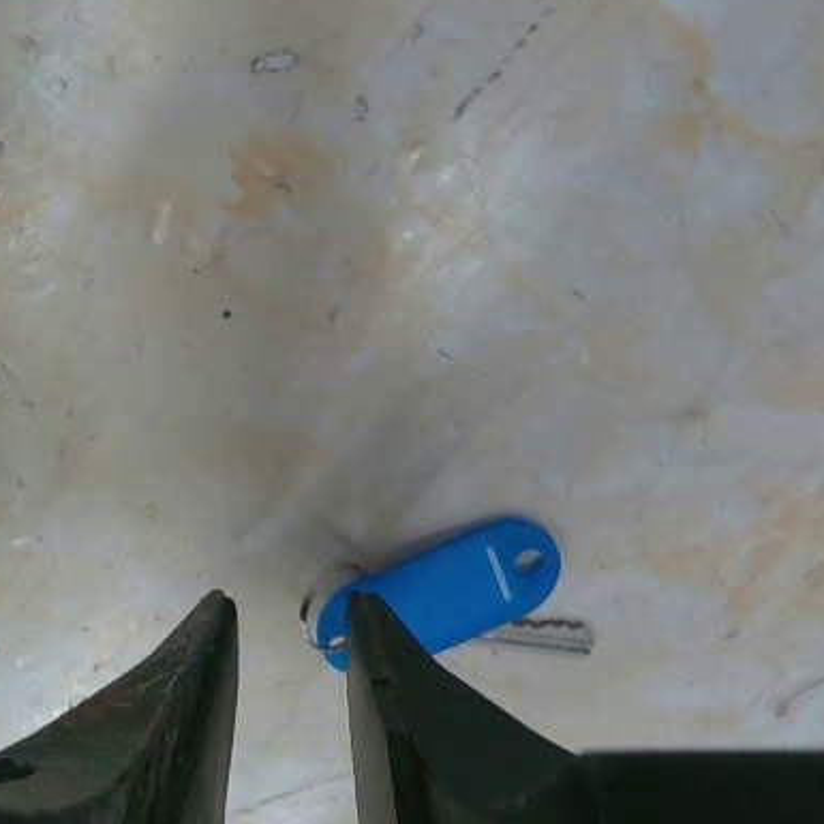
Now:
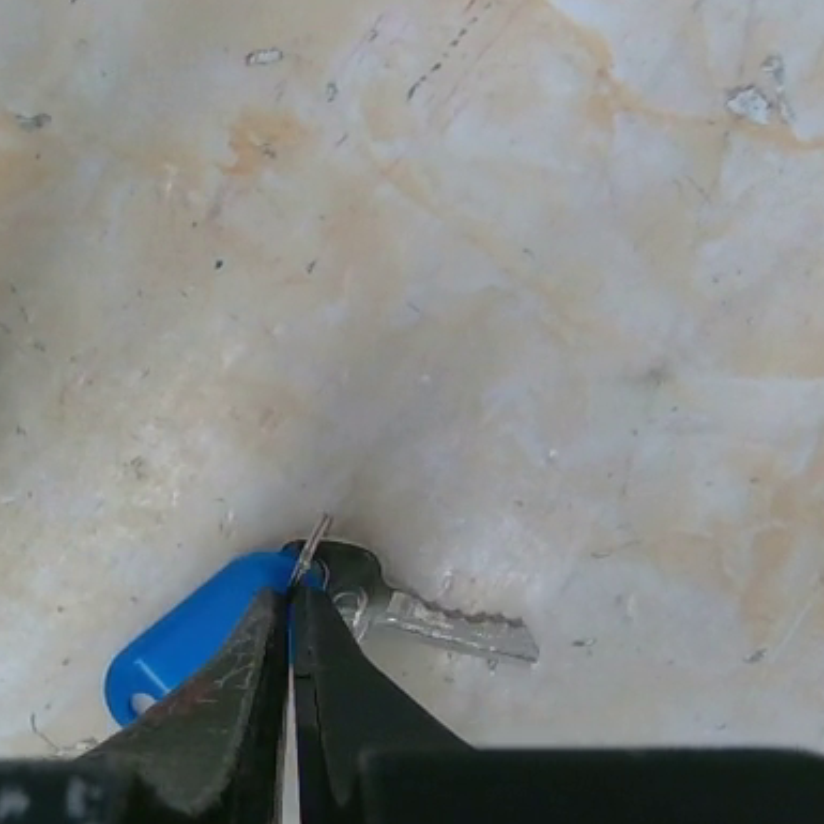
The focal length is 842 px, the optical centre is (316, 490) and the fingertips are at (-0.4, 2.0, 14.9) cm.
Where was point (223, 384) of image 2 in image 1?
[238, 434]
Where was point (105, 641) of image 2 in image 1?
[132, 650]
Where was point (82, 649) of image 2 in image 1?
[110, 657]
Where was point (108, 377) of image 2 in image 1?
[110, 431]
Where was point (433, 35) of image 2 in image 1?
[494, 32]
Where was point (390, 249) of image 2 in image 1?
[423, 293]
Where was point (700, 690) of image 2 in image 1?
[677, 660]
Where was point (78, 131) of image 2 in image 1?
[40, 160]
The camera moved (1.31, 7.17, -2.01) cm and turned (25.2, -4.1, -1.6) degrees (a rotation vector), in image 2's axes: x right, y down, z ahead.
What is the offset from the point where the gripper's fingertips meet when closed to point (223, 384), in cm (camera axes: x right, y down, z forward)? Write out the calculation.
In image 1: (238, 434)
Lens distortion: small
Corrected for the turn = (238, 434) rotated by (-25.2, 4.1, 1.6) degrees = (292, 818)
Shift in y = 818 - 384 = 434 px
Pixels from centre = 818 - 490 = 328 px
Depth = (focal length × move down - pixels from centre × move ahead) / shift = (842 × 7.17 - 328 × (-2.01)) / 434 = (6037.14 - (-659.28)) / 434 = 6696.42 / 434 = 15.4 cm
Right of the camera = (x - centre x) × depth / focal length = (223 - 316) × 15.4 / 842 = -1.7 cm
Down from the camera = (y - centre y) × depth / focal length = (384 - 490) × 15.4 / 842 = -1.9 cm
From the fingertips = (right, down, depth) - fingertips = (-1.7, -1.9, 15.4) - (-0.4, 2.0, 14.9) = (-1.3, -3.9, 0.5) cm
Would the fingertips close on that exact spot? no
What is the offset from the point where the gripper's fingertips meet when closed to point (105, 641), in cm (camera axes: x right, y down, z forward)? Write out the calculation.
In image 1: (132, 650)
Lens distortion: small
Corrected for the turn = (132, 650) rotated by (-25.2, 4.1, 1.6) degrees = (152, 1088)
Shift in y = 1088 - 641 = 447 px
Pixels from centre = 1088 - 490 = 598 px
Depth = (focal length × move down - pixels from centre × move ahead) / shift = (842 × 7.17 - 598 × (-2.01)) / 447 = (6037.14 - (-1201.98)) / 447 = 7239.12 / 447 = 16.2 cm
Right of the camera = (x - centre x) × depth / focal length = (105 - 316) × 16.2 / 842 = -4.1 cm
Down from the camera = (y - centre y) × depth / focal length = (641 - 490) × 16.2 / 842 = 2.9 cm
From the fingertips = (right, down, depth) - fingertips = (-4.1, 2.9, 16.2) - (-0.4, 2.0, 14.9) = (-3.7, 0.9, 1.3) cm
Would the fingertips close on that exact spot? maybe
